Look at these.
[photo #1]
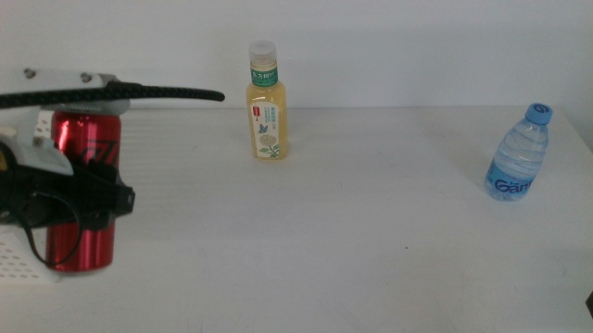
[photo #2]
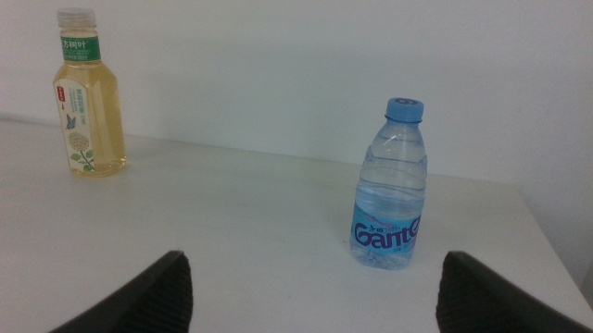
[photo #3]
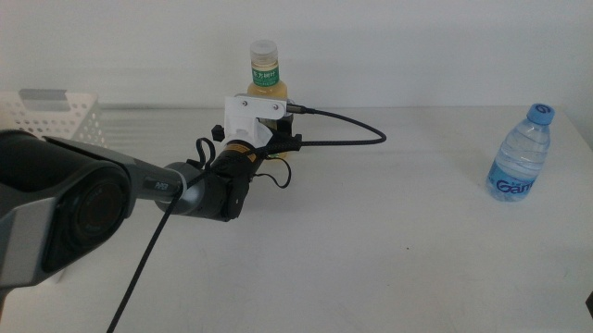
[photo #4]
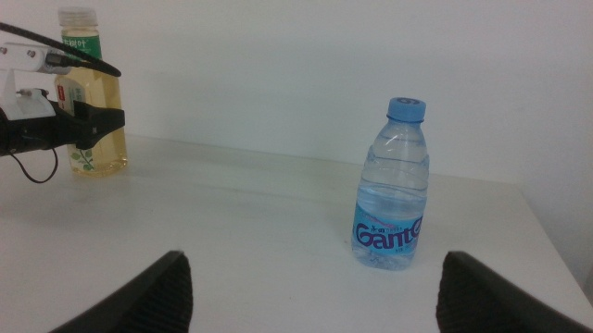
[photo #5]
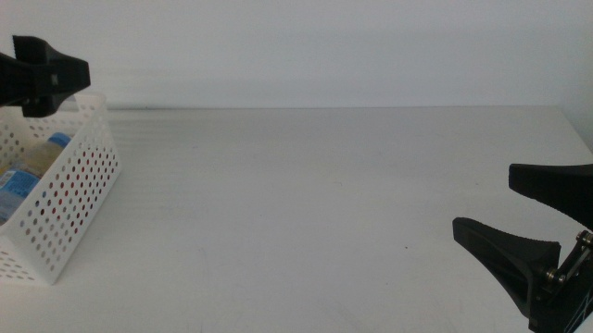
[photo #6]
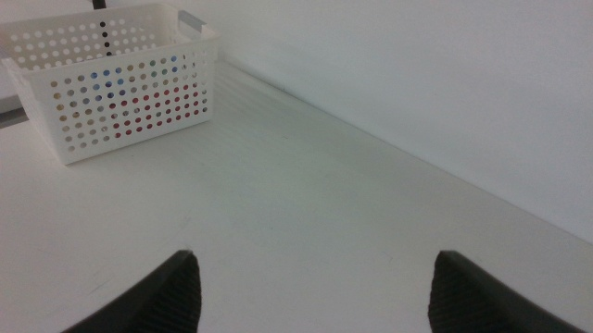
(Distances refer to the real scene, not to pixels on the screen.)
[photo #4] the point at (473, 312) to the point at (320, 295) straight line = 29.2 centimetres
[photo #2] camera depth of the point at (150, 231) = 45.2 centimetres
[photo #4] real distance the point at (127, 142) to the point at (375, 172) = 45.8 centimetres
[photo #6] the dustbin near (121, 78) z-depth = 54.7 centimetres
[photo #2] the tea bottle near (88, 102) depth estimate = 51.2 centimetres
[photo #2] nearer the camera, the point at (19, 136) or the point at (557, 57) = the point at (557, 57)
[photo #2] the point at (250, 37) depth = 60.9 centimetres
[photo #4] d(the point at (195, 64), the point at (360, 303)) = 44.3 centimetres
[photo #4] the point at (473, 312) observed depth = 9.8 centimetres
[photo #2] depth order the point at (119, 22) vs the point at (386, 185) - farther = the point at (119, 22)
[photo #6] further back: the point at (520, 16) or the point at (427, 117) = the point at (427, 117)
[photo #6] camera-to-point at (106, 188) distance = 55.0 centimetres
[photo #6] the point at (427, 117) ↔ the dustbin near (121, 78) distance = 43.4 centimetres
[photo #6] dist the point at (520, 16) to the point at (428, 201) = 25.5 centimetres
